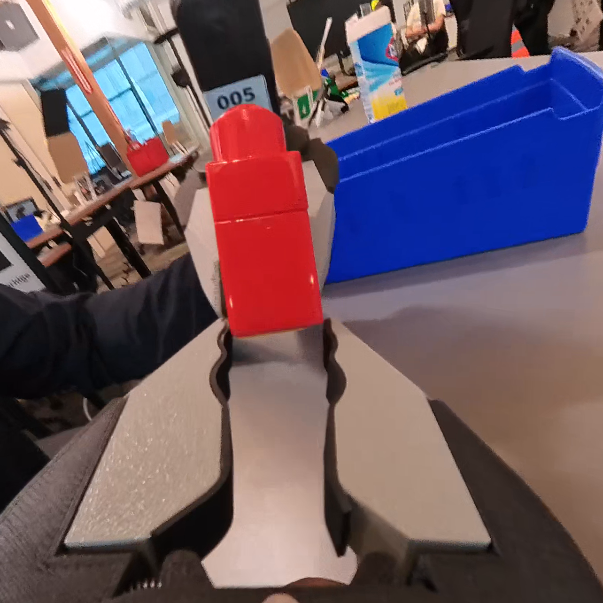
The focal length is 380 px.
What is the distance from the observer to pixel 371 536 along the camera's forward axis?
0.06 meters

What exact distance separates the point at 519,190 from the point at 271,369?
243mm

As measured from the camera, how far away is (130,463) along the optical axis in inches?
2.74

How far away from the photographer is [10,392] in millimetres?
406

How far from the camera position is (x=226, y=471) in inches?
2.73

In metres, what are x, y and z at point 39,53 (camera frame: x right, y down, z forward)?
(-3.416, -3.097, 5.228)

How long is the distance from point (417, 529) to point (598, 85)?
0.36 meters

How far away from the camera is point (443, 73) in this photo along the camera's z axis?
1358 mm

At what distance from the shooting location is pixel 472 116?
0.48m

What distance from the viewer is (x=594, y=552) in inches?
5.65

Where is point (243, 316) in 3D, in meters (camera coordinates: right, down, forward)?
(-0.020, 0.006, 0.123)

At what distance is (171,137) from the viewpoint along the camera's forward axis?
4.45 metres

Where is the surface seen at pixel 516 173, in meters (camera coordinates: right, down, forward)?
(0.160, -0.091, 0.315)

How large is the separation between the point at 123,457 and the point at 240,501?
0.583 ft

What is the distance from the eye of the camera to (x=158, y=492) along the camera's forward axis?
0.06 meters

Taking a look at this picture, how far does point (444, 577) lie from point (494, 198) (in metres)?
0.33

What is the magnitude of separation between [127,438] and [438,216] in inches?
12.90
